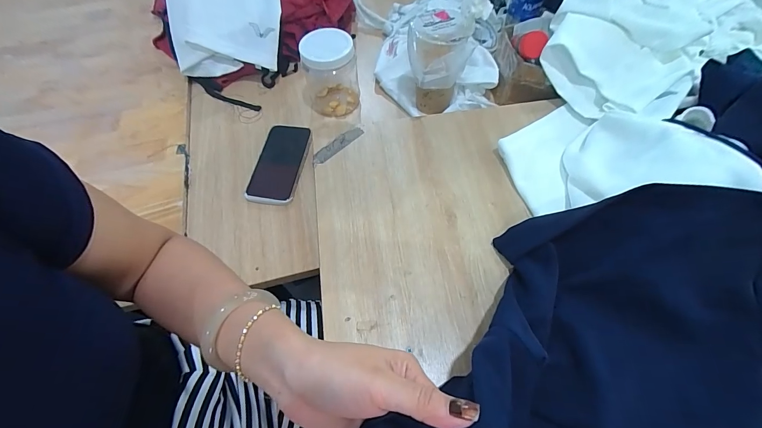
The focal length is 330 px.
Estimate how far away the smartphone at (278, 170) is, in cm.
57.5
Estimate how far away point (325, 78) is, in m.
0.560
